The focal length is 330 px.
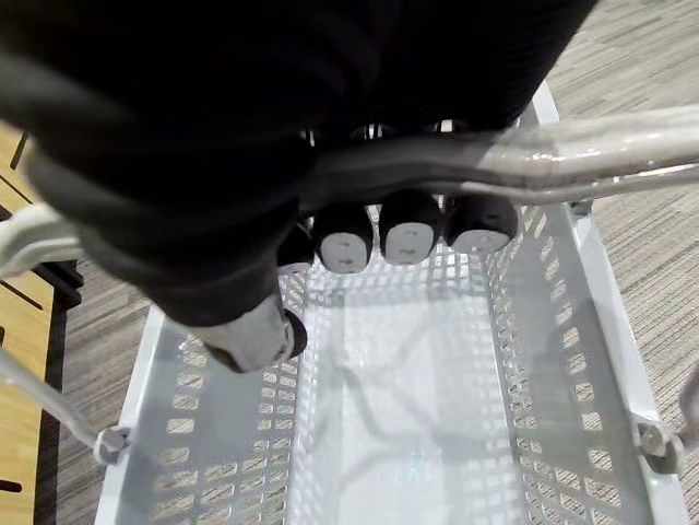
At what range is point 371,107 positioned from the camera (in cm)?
7.3

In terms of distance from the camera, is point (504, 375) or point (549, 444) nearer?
point (549, 444)

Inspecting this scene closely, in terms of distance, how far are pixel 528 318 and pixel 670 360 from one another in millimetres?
446

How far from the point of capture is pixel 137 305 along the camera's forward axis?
100.7 cm

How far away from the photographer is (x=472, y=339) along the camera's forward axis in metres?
0.361

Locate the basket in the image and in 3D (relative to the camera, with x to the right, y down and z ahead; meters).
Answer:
[567,328], at (0.124, 0.029, 0.181)

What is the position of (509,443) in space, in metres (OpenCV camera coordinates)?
(0.159, 0.158, 0.310)

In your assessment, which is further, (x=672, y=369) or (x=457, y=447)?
(x=672, y=369)

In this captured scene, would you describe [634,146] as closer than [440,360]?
Yes

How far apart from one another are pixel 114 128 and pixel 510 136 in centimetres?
7.7

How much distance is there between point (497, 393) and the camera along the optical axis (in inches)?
13.12

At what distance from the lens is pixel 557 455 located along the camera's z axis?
0.210 m

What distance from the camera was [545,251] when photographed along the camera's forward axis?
0.202m

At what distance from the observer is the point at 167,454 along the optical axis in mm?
184

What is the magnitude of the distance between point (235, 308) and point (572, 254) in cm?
17.3

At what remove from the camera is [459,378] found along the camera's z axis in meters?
0.347

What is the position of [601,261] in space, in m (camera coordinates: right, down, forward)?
(0.125, -0.007, 0.158)

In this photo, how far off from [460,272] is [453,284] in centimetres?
1.7
